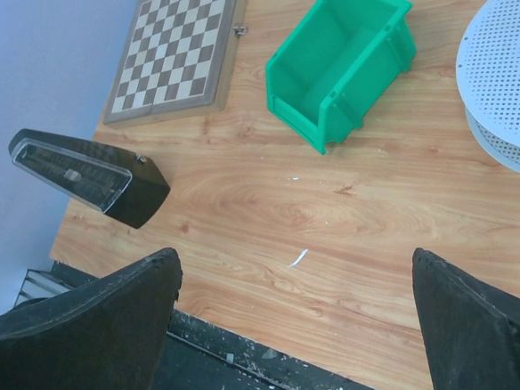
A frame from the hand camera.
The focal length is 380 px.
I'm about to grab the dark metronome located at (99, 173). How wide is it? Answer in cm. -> 8.8 cm
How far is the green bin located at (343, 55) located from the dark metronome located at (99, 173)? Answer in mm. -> 382 mm
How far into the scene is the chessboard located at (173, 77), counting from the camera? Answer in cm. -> 65.4 cm
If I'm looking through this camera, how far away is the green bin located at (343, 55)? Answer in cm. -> 51.7 cm
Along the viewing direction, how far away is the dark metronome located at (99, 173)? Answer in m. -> 0.545 m
